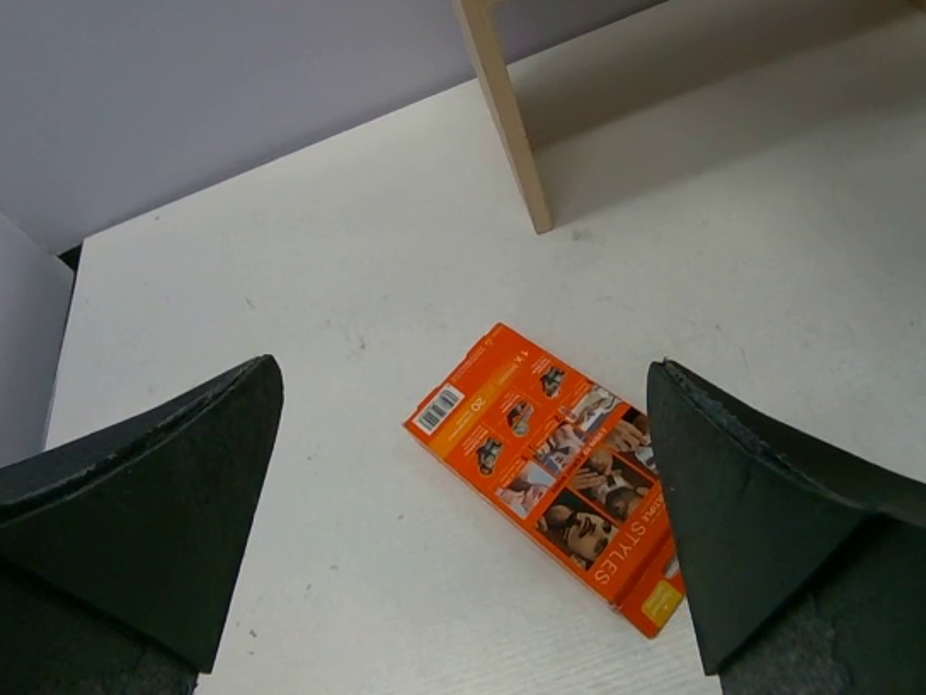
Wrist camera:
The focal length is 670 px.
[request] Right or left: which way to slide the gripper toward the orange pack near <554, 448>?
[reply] right
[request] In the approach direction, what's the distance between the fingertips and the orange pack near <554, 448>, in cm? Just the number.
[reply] 10.3
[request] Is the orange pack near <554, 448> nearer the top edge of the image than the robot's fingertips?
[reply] no
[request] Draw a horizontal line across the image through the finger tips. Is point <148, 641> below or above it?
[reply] below
